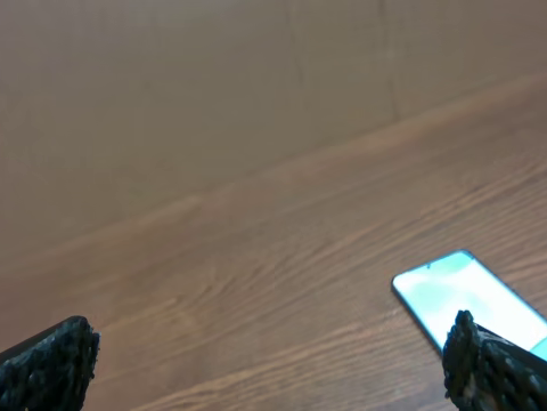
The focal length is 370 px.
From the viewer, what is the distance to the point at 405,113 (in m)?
0.645

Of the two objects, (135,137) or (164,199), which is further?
(164,199)

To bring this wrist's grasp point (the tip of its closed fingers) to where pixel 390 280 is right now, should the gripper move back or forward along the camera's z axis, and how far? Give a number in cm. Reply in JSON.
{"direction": "forward", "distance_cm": 24.6}

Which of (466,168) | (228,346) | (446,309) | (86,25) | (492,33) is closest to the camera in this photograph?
(446,309)

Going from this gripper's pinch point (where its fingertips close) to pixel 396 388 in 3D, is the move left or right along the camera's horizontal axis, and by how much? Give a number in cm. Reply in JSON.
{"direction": "right", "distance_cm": 8.6}

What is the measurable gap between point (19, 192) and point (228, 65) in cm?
38.9

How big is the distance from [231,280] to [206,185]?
26.4 centimetres

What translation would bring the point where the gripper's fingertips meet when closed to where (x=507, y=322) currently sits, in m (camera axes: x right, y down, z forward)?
(0.169, 0.050, 0.169)

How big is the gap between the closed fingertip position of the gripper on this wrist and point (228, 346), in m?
0.258

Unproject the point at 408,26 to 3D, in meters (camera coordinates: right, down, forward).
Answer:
(0.215, -0.283, 0.584)

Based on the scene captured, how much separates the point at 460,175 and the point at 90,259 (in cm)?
52.5

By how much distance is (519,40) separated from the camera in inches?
24.55

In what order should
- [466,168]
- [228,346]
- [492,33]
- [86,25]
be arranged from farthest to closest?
[492,33], [86,25], [466,168], [228,346]

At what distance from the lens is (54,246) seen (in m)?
0.629

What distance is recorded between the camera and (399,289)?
1.051 ft

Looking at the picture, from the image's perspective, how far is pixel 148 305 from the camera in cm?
41.7

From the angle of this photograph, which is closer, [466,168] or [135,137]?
[466,168]

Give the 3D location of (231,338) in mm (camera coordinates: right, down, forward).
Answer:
(-38, 122, 339)

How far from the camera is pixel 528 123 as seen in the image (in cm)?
50.3

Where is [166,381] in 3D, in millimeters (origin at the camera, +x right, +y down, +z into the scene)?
(-92, 153, 320)

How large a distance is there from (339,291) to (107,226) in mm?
448

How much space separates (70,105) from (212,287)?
1.188 ft

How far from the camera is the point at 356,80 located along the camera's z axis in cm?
60.6

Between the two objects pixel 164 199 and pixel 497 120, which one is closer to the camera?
pixel 497 120

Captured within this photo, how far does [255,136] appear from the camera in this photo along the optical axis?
0.617m

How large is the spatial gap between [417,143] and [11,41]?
58.9 centimetres

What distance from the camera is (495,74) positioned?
642 millimetres
